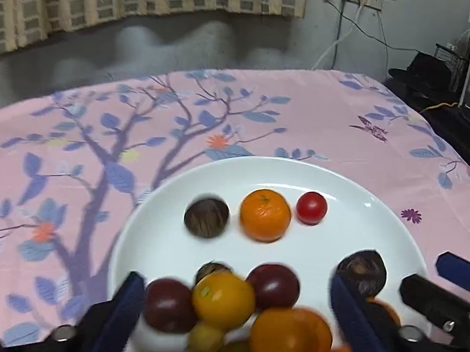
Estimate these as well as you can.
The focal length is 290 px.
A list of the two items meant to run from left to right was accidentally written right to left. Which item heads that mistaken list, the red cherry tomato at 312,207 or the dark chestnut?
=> the red cherry tomato
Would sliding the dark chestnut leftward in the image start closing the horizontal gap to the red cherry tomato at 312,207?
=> no
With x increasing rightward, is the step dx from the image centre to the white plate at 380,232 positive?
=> yes
